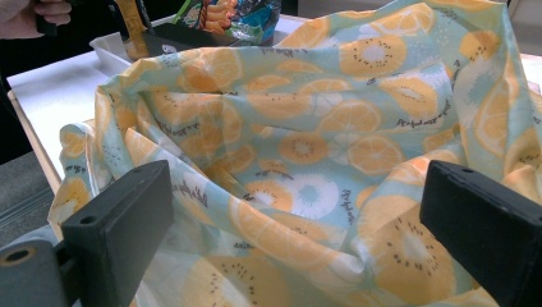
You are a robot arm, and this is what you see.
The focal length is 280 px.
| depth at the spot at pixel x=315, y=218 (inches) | 8 |
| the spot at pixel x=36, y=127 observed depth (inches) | 14 |
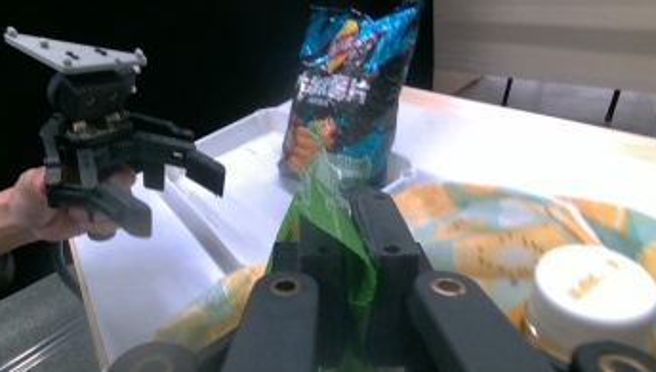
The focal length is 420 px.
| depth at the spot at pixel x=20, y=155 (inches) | 47 |
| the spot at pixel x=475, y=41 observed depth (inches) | 66 |
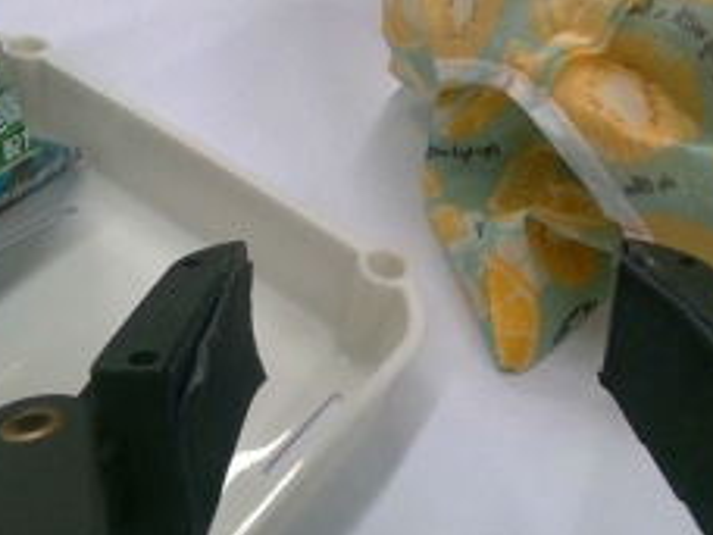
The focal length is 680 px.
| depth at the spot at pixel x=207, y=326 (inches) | 3 |
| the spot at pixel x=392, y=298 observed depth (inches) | 8 |
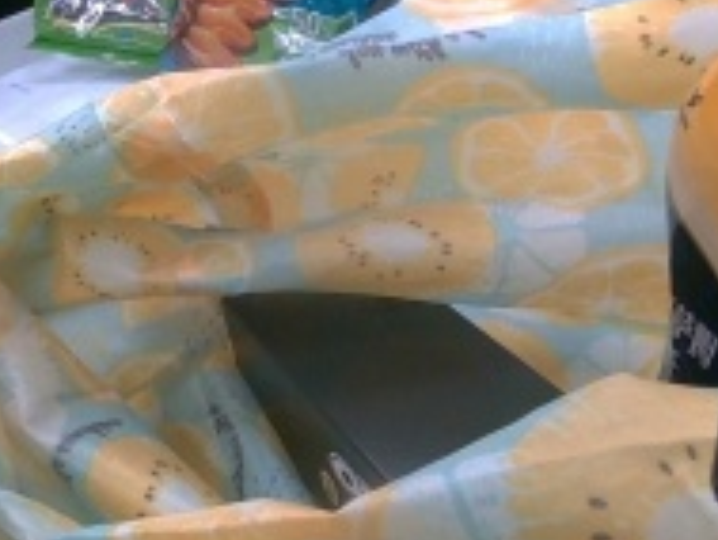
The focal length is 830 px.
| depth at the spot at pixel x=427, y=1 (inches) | 9 |
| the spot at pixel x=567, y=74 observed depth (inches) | 8 |
